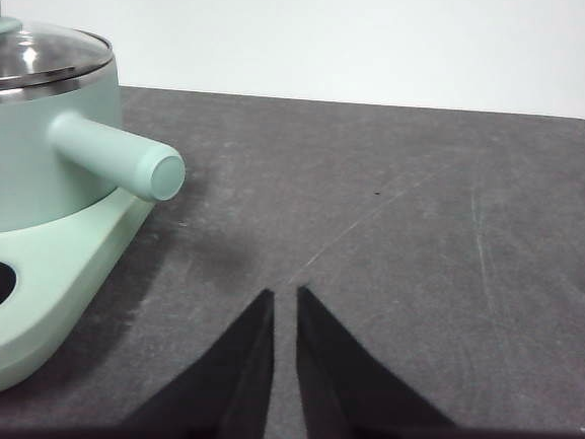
<question>How far is the spot at (33, 165) displaced sideways from the gripper fingers? A rough figure will do.</question>
<answer>Estimate: 15 cm left.</answer>
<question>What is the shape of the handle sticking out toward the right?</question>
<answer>A cylinder with a rounded end</answer>
<question>How far is the spot at (33, 165) in front of your fingers, counting only the gripper's forward direction? A rough figure will do.</question>
<answer>15 cm.</answer>
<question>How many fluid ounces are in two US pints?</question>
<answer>32 fluid ounces</answer>
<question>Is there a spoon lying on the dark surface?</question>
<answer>No, there isn't</answer>
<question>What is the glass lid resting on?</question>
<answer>The pale green pot</answer>
